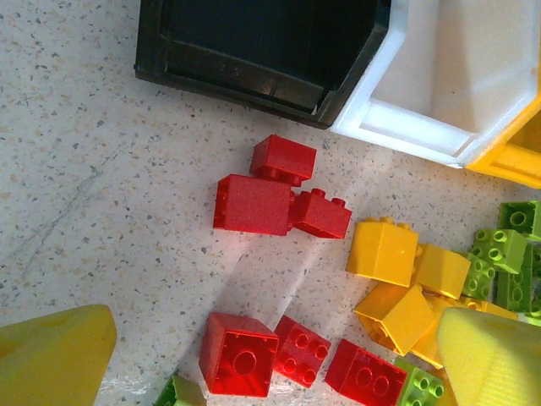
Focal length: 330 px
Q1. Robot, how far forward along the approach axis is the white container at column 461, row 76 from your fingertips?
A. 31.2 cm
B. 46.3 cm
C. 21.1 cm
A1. C.

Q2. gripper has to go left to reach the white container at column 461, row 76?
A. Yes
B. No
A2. B.

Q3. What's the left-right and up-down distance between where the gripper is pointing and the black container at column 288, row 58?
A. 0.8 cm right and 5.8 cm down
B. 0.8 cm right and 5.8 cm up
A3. B.

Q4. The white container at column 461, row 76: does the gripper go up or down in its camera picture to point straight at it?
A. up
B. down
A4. A.

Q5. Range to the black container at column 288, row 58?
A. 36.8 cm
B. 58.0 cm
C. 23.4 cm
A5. C.

